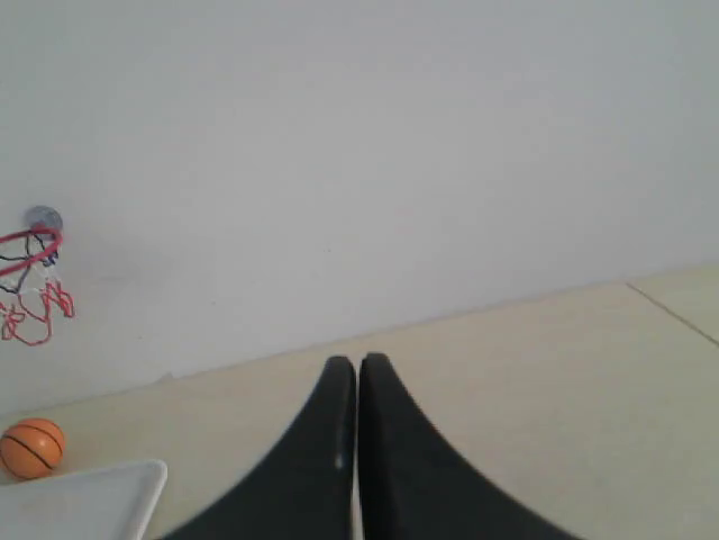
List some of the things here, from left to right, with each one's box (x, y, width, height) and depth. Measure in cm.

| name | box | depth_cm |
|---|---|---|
| orange basketball | [0, 418, 65, 62] | 54.6 |
| white tray | [0, 460, 167, 80] | 49.5 |
| red basketball hoop | [0, 227, 75, 119] | 63.0 |

